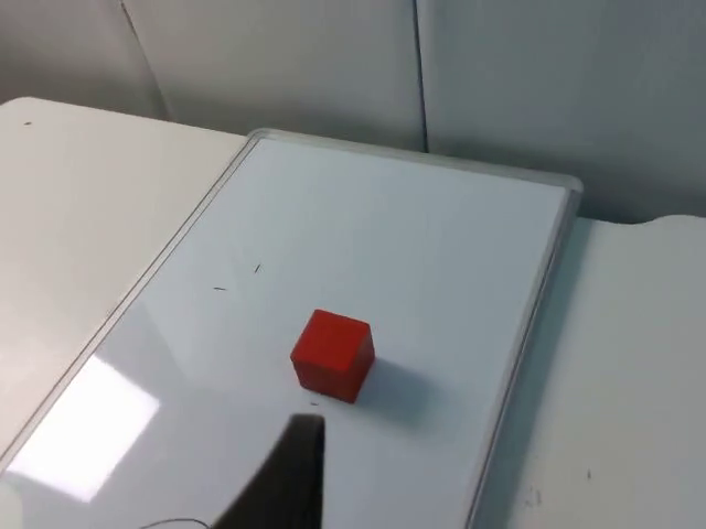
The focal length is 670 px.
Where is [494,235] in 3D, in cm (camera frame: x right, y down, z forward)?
(13.8, -4.7, 65.1)

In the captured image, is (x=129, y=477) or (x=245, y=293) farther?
(x=245, y=293)

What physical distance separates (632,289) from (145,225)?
1.664 ft

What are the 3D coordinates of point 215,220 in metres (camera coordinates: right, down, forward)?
(-0.148, -0.068, 0.730)

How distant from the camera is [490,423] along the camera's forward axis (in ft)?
1.720

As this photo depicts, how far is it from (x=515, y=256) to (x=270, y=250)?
24.3 cm

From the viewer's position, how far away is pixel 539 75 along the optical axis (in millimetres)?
644

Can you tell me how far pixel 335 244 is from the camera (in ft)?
2.221

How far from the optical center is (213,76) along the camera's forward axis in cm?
84.6

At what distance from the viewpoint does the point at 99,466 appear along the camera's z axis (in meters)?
0.557

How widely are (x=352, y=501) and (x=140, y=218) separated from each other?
16.68 inches

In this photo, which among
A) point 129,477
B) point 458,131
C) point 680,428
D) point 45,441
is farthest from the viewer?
point 458,131

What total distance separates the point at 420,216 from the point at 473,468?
0.276 meters

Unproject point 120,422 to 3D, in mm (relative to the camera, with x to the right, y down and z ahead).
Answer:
(-198, 119, 581)

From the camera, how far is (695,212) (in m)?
0.679

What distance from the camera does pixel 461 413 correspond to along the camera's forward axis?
1.750ft

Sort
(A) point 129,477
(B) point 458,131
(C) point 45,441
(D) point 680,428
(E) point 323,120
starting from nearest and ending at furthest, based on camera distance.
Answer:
(D) point 680,428, (A) point 129,477, (C) point 45,441, (B) point 458,131, (E) point 323,120

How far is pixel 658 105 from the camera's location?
0.614 meters

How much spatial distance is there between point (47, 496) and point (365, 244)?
0.356m

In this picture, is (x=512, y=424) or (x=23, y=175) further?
(x=23, y=175)

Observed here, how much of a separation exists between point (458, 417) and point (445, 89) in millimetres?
353

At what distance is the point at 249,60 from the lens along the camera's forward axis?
797 millimetres

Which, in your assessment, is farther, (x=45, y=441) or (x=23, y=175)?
(x=23, y=175)
